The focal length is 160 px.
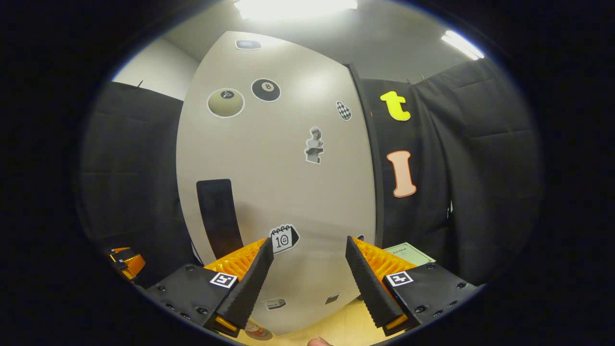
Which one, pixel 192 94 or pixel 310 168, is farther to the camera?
pixel 310 168

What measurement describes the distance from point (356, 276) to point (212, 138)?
0.201 meters

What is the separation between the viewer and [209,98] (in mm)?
127

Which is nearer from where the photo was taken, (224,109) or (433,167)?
(224,109)

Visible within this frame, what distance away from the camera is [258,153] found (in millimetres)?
175

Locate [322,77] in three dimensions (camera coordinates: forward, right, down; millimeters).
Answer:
(250, 28, -228)

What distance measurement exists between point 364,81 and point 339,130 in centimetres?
85.9

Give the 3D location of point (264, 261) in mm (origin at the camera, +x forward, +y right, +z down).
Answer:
(107, -37, 81)

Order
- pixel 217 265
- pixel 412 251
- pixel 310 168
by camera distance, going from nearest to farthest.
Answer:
1. pixel 217 265
2. pixel 310 168
3. pixel 412 251

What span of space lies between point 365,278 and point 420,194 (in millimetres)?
859

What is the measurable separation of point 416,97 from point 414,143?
404mm

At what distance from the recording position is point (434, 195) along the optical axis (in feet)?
2.171

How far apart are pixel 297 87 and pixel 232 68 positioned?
0.113 m

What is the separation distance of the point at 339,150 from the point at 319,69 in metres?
0.202

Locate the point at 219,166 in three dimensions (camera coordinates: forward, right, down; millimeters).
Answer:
(141, -93, -11)

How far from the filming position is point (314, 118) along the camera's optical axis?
0.232m

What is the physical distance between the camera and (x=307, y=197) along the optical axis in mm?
218

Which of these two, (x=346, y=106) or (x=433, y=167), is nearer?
(x=346, y=106)

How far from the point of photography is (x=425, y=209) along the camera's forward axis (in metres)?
0.678

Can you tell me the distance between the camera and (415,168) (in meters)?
0.712

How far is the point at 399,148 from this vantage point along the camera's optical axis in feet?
2.408

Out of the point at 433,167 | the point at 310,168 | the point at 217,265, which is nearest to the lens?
the point at 217,265

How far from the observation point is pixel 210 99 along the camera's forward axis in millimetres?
129
